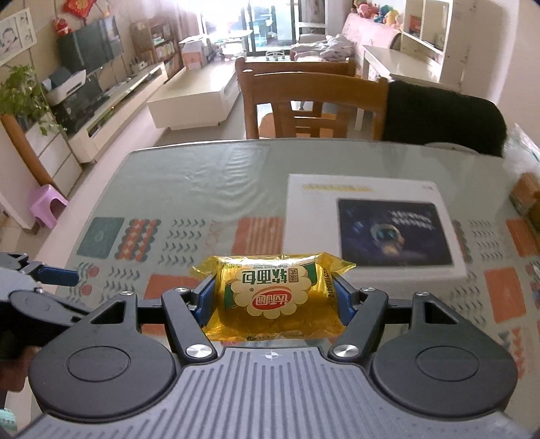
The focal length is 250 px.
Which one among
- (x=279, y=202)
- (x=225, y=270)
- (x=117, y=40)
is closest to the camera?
(x=225, y=270)

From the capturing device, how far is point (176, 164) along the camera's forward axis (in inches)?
21.55

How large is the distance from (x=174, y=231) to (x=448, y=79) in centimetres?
138.9

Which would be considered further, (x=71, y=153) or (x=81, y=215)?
(x=71, y=153)

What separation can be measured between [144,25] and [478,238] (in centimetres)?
406.6

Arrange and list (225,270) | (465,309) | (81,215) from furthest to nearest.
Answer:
(81,215)
(465,309)
(225,270)

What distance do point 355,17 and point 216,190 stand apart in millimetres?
3025

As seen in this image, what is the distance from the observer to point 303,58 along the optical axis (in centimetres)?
225.3

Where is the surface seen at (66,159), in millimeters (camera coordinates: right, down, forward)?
(-1922, -537, 1684)

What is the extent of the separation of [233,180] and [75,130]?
2.299m

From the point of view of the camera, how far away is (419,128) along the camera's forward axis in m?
0.578

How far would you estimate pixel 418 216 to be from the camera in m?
0.318

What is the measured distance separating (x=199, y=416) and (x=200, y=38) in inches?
117.87

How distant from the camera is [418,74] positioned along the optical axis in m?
1.013

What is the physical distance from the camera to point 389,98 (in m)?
0.567

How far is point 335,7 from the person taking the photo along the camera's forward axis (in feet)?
7.899

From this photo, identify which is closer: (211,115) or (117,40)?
(211,115)

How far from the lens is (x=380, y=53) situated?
4.035 ft

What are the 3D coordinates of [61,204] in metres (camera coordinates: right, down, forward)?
(-1.905, -0.110, 1.640)

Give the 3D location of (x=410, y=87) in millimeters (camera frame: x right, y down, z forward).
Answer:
(371, -351, 540)

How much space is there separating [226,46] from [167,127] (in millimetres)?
1484

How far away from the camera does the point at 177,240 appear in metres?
0.412
